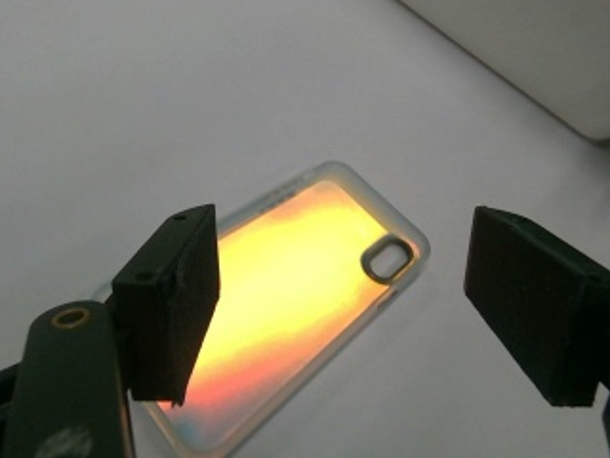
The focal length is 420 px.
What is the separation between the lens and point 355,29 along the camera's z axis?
0.334 m

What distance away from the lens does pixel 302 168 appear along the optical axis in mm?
231

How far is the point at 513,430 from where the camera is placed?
0.180 metres

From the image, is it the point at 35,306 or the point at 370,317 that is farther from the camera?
the point at 370,317

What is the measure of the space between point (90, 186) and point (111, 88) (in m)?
0.069

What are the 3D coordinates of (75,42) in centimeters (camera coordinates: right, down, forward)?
(-13.3, -10.7, 23.6)

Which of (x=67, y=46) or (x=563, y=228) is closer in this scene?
(x=67, y=46)

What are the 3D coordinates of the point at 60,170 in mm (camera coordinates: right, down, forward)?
(-112, -26, 186)

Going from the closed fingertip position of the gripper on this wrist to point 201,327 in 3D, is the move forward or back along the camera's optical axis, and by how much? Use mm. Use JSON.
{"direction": "back", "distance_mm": 23}

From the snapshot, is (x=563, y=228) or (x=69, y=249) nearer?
(x=69, y=249)

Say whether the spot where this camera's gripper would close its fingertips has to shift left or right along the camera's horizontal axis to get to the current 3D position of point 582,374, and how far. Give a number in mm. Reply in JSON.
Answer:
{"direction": "right", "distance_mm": 41}

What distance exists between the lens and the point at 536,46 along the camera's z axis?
0.323m

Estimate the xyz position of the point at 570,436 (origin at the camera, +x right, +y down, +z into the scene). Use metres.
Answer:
(0.120, 0.093, 0.186)

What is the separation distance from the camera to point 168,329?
71 mm

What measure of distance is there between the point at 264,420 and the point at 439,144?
0.684 ft

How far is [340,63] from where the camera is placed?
0.300 metres

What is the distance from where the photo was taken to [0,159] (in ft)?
0.594

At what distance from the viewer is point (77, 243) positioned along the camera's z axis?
0.558 ft

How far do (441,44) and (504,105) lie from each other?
7.9 cm

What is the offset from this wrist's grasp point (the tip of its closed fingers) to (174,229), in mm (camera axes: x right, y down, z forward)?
(-37, -2, -23)

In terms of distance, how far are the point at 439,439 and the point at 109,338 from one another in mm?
151

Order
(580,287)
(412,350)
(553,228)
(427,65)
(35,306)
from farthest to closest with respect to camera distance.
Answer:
(427,65) > (553,228) > (412,350) > (35,306) > (580,287)

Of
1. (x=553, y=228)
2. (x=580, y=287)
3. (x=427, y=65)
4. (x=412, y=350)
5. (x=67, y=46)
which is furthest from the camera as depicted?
(x=427, y=65)

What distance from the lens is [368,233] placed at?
0.218m

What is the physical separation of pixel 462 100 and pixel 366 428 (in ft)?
0.839

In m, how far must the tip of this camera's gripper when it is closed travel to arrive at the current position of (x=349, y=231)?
0.104

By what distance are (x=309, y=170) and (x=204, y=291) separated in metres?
0.148
